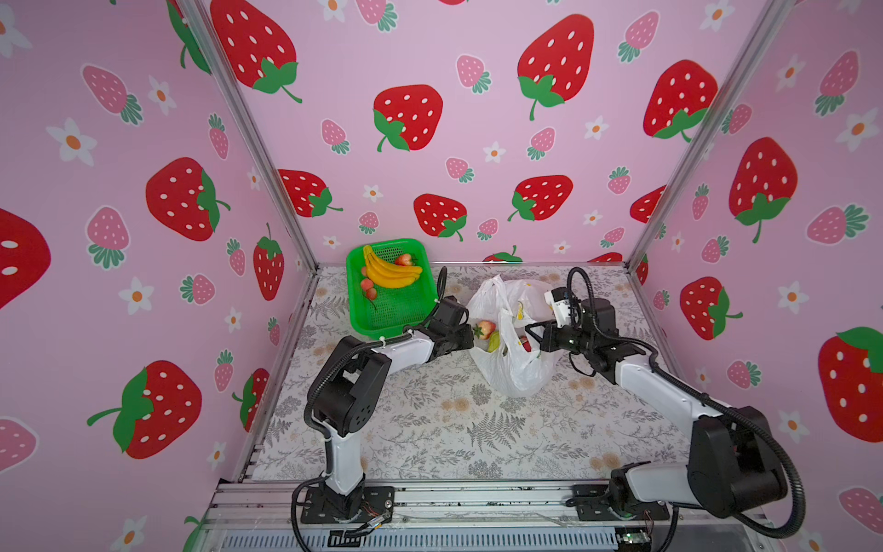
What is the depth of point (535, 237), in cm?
118.9
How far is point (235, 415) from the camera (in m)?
0.860
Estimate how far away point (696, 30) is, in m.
0.744
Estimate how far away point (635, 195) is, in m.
1.062
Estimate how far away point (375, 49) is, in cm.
76.3
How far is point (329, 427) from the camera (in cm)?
54.0
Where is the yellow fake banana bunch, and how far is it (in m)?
(383, 273), 1.167 m
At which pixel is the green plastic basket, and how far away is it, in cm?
(390, 289), 114.6 cm
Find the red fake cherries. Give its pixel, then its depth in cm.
(369, 292), 112.1 cm
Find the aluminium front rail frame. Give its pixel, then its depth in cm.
(247, 516), 74.3 cm
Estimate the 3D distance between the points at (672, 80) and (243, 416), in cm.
137.1
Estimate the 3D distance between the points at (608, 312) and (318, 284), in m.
0.950
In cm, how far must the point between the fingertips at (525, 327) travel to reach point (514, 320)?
4.3
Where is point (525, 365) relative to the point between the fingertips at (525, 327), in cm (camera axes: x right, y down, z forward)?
-0.8, 8.9, -3.3
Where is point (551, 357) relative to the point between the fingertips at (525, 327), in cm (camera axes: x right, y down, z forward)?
6.6, 7.6, 0.3
